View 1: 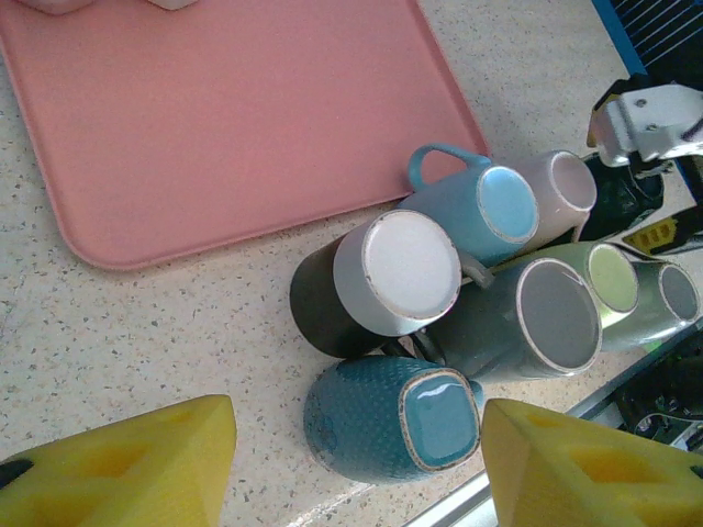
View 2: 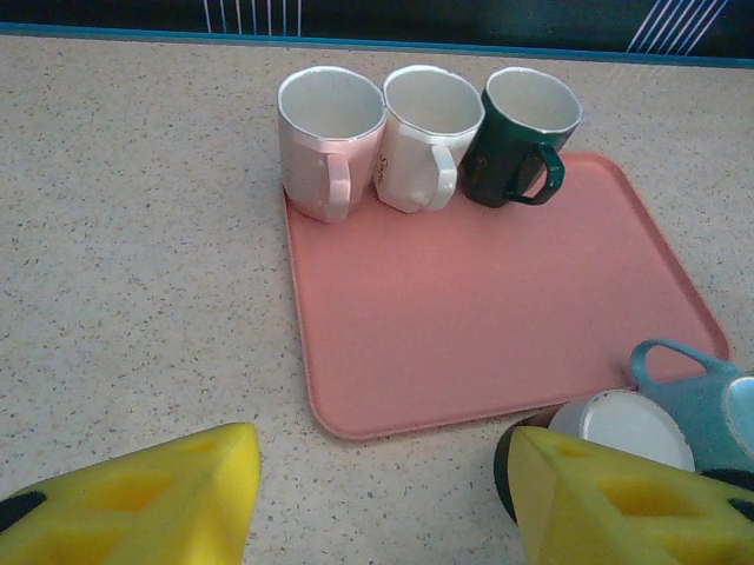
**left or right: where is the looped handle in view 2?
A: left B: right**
B

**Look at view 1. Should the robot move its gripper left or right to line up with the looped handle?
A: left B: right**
B

